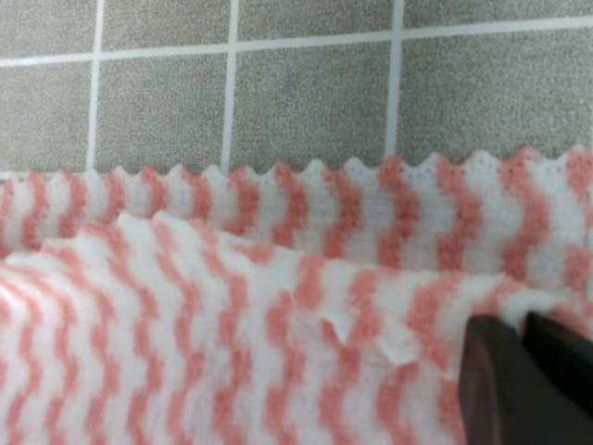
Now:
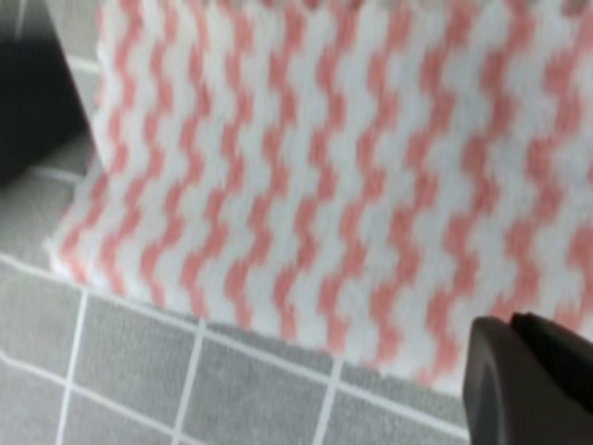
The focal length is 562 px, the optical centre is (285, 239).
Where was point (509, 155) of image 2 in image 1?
[307, 321]
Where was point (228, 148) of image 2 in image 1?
[62, 350]
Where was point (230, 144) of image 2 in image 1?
[63, 345]
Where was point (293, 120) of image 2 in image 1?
[115, 314]
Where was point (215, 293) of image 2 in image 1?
out of view
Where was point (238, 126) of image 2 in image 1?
[69, 327]
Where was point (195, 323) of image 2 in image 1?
out of view
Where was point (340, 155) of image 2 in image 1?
[161, 342]
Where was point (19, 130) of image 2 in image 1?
out of view
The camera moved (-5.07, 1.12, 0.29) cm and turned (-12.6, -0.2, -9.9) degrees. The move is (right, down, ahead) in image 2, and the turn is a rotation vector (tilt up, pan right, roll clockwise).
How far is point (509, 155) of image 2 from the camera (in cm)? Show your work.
Same point in image 1: (307, 321)
Lens distortion: small
Corrected for the turn = (307, 321) rotated by (12.6, 0.2, 9.9) degrees = (305, 200)
Parallax in x = 305 - 509 = -204 px
Pixels from centre = 305 - 285 = 20 px
Depth = (focal length * move right - pixels from centre * move ahead) / parallax = (562 * (-5.07) - 20 * 0.29) / (-204) = (-2849.34 - 5.8) / (-204) = -2855.14 / (-204) = 14.0 cm
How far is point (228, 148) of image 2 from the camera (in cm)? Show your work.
Same point in image 1: (62, 350)
Lens distortion: small
Corrected for the turn = (62, 350) rotated by (12.6, 0.2, 9.9) degrees = (62, 186)
Parallax in x = 62 - 228 = -166 px
Pixels from centre = 62 - 285 = -223 px
Depth = (focal length * move right - pixels from centre * move ahead) / parallax = (562 * (-5.07) - (-223) * 0.29) / (-166) = (-2849.34 - (-64.67)) / (-166) = -2784.67 / (-166) = 16.8 cm
